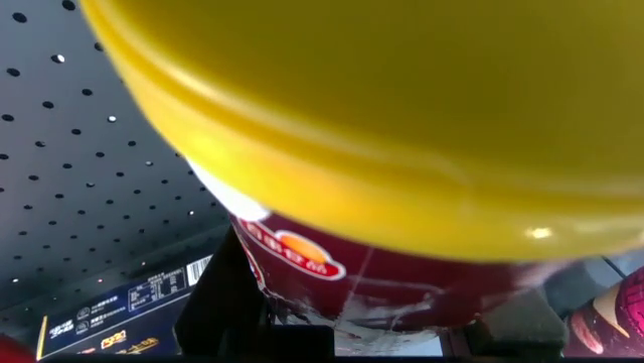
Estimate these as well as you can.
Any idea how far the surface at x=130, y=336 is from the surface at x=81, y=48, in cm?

21.9 cm.

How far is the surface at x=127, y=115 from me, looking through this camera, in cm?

23.6 cm.

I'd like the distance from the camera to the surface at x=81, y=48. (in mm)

196 mm.

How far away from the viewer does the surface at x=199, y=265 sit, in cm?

28.2 cm.

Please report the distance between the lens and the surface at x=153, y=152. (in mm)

267 mm.

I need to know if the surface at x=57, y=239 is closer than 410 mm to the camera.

Yes.

